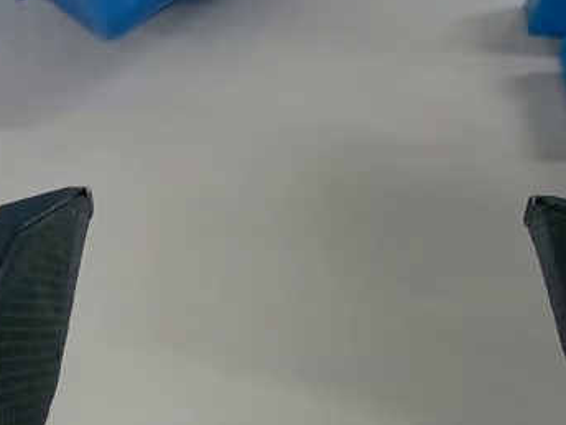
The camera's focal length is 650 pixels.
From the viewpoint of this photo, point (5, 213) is 8 cm away.
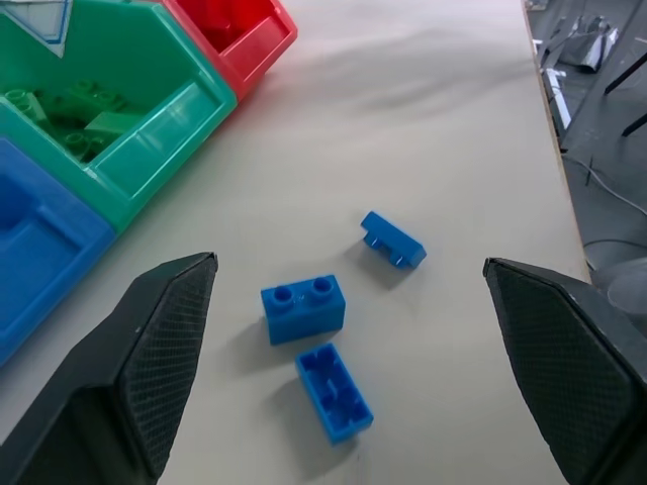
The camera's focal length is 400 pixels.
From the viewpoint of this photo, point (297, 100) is 31 cm away.
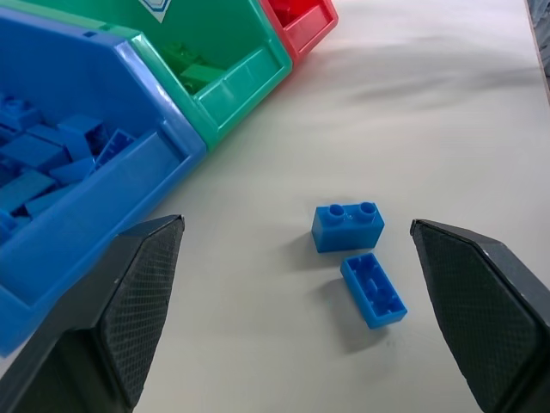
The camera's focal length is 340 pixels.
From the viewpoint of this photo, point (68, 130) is 20 cm away.
